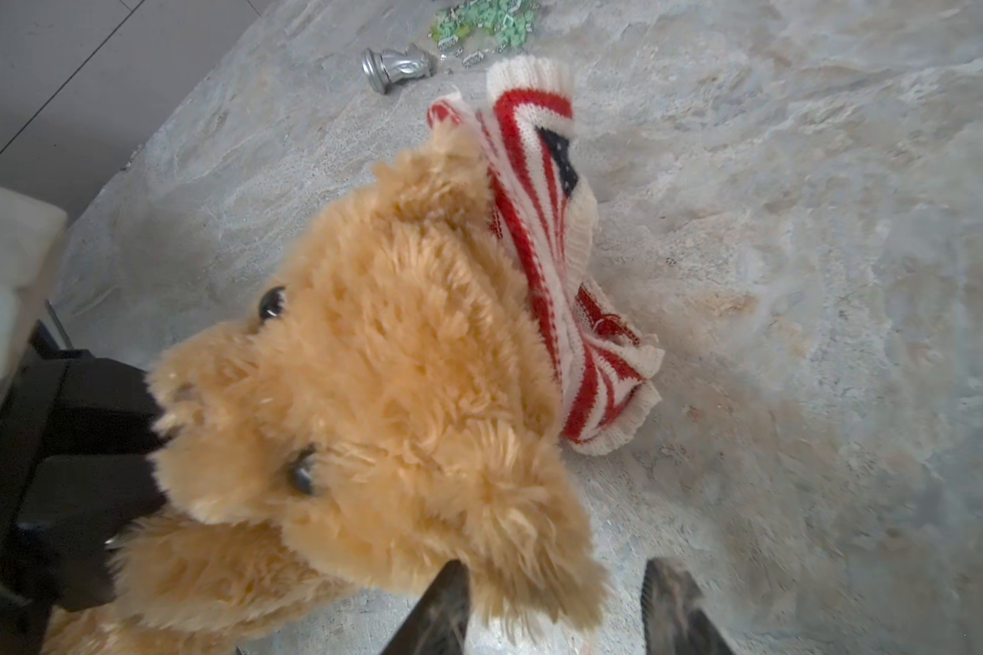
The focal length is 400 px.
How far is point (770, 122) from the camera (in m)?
0.244
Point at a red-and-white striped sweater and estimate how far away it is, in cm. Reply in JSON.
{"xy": [563, 210], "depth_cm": 13.8}
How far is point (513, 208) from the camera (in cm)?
11.5
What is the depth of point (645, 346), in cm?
20.6
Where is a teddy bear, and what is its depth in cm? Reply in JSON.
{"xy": [368, 420], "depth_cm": 9.7}
